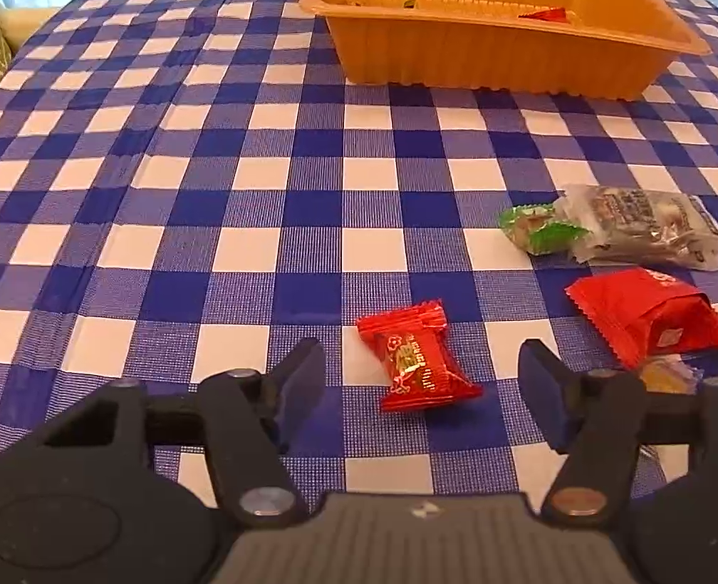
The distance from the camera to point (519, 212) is 9.5 in.
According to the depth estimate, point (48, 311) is 8.2 in from the camera.
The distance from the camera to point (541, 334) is 8.1 in.
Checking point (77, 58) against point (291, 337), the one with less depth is point (291, 337).
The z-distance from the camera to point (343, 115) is 12.0 in.
